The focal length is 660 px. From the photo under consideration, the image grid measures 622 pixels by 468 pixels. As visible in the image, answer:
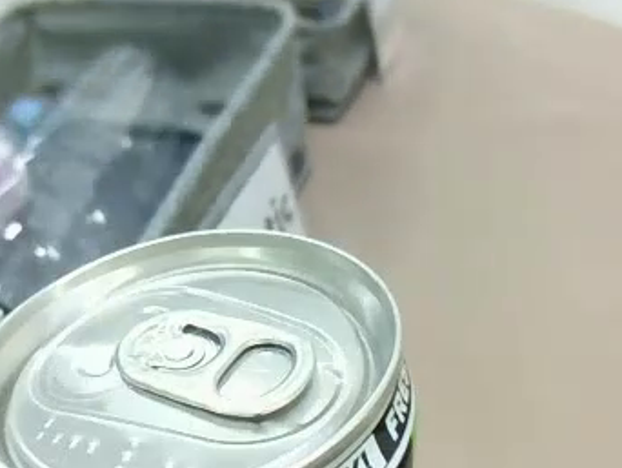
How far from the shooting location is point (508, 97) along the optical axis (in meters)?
0.582

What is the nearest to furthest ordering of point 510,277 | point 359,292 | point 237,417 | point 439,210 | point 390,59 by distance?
point 237,417, point 359,292, point 510,277, point 439,210, point 390,59

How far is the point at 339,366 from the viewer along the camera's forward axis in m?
0.093

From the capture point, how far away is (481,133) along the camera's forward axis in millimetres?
527

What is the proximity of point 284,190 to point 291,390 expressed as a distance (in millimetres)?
283

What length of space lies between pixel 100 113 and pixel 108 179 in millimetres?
48

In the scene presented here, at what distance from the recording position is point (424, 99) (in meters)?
0.564

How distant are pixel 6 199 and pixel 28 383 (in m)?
0.247

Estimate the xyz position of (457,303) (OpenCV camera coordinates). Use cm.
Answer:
(8.6, 3.9, 38.2)

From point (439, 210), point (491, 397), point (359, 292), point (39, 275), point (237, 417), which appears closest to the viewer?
point (237, 417)

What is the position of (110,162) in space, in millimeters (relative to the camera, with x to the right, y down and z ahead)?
(-110, -41, 354)

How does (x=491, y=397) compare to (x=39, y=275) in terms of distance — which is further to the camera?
(x=491, y=397)

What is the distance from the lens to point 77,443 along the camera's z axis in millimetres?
83

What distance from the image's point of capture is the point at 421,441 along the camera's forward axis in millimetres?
311

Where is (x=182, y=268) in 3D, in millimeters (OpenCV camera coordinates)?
(-23, 6, 116)

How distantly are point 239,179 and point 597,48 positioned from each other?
0.568 meters

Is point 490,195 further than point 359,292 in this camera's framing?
Yes

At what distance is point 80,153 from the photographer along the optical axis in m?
0.348

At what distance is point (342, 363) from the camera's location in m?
0.094

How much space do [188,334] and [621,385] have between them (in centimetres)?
32.1

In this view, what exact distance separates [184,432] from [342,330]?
0.030 metres

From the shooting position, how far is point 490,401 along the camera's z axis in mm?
331
